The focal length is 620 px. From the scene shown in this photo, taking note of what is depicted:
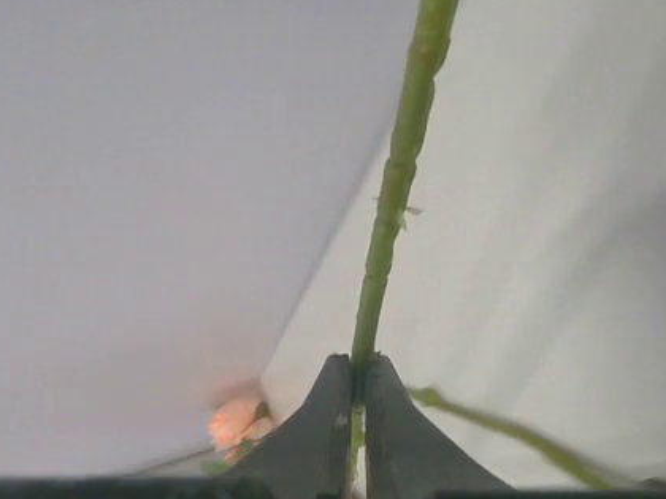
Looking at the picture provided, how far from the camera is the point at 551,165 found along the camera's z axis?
8.08 inches

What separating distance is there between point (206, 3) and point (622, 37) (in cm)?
12.8

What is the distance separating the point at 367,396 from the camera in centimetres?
11.1

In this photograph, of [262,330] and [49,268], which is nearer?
[49,268]

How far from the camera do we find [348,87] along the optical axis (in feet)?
0.891

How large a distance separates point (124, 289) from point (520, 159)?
0.244 metres

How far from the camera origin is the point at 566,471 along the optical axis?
222 millimetres

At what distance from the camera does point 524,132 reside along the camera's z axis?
21.4 cm

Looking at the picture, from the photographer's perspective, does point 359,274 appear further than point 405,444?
Yes

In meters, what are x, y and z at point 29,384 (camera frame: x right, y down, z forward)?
(-0.214, 0.095, 0.440)

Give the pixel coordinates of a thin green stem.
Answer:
(405,144)

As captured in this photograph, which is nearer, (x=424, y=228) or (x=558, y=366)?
(x=558, y=366)

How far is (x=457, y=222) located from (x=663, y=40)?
114 millimetres

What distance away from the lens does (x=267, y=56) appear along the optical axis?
0.782 ft

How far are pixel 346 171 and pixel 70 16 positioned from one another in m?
0.166

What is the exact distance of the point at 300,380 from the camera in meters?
0.507

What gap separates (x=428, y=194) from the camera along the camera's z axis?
27.7 cm

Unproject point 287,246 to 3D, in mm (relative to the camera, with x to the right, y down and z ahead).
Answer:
(-28, -2, 391)
